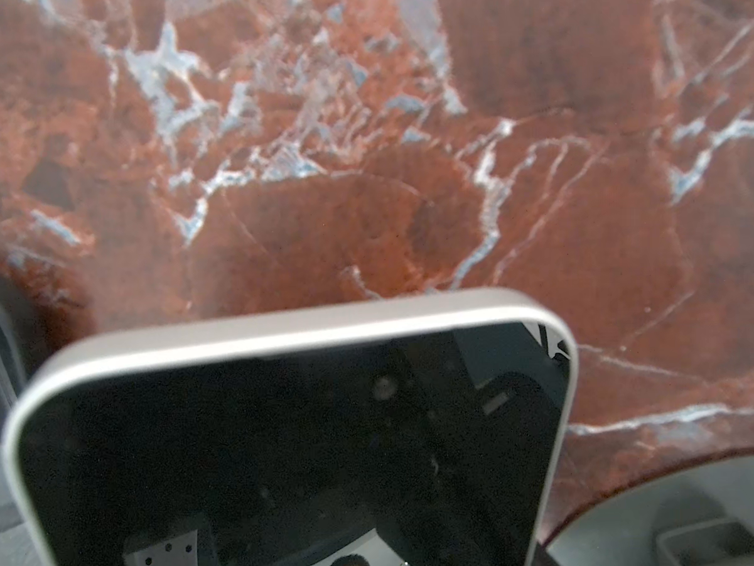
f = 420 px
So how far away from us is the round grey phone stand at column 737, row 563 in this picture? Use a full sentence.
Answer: The depth of the round grey phone stand at column 737, row 563 is 8.3 centimeters.
